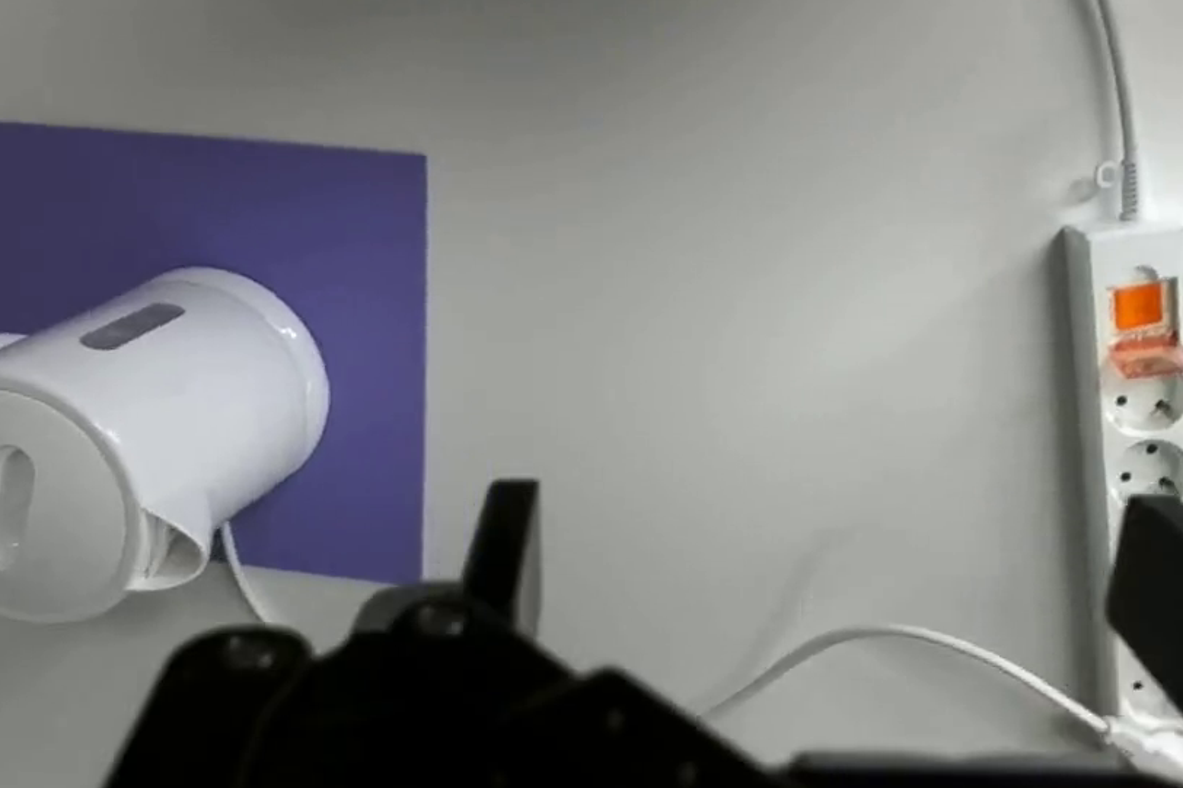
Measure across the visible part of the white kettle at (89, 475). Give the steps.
Actual span: about 13.3 cm
Edge pixels: (51, 328), (121, 598)
Apparent span = sqrt((121 - 51)^2 + (598 - 328)^2) = 279 px
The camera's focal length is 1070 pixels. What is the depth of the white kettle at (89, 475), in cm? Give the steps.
Distance = focal length * actual span / apparent span = 1070 * 13.3 / 279 = 51.0 cm
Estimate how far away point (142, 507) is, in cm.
48.9
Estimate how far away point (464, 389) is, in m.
0.616
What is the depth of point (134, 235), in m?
0.610
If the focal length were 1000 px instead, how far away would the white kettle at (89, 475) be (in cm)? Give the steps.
Distance = focal length * actual span / apparent span = 1000 * 13.3 / 279 = 47.7 cm
